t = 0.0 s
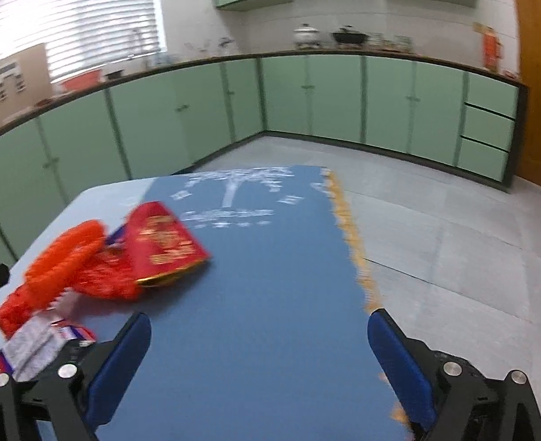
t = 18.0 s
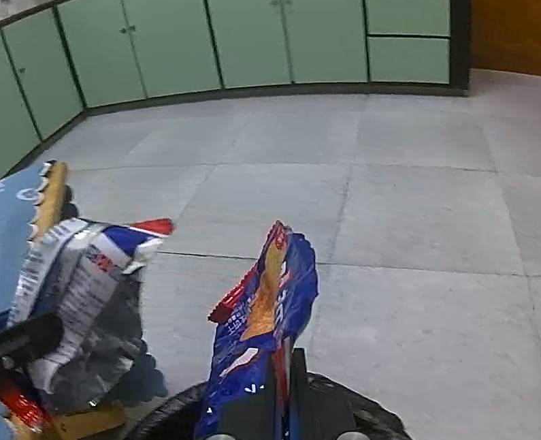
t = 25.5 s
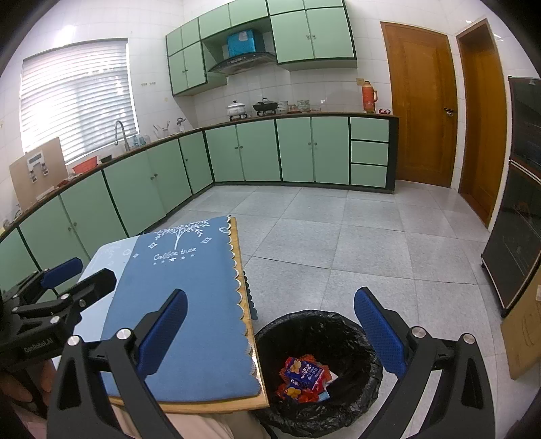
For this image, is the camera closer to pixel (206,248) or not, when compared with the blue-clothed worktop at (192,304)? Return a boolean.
false

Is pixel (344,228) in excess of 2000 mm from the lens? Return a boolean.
false

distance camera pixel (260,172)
2285 mm

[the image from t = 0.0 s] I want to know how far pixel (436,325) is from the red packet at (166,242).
856 mm

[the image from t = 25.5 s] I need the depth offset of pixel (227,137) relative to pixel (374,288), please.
1249 mm

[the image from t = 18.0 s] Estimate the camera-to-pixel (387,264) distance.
980 mm

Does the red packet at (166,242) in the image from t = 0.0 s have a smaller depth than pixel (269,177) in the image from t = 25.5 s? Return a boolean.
true

